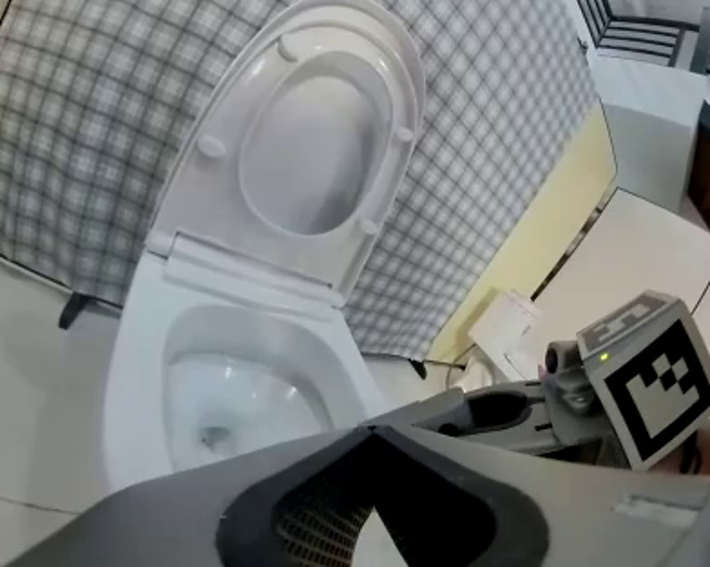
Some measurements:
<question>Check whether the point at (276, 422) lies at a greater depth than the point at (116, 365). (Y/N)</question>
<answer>Y.</answer>
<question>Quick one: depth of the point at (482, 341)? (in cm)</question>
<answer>Looks like 125 centimetres.</answer>
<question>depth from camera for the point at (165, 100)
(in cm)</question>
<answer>45 centimetres.</answer>
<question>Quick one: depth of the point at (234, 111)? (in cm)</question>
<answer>Close to 32 centimetres.</answer>
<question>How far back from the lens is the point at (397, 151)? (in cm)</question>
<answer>Roughly 46 centimetres.</answer>
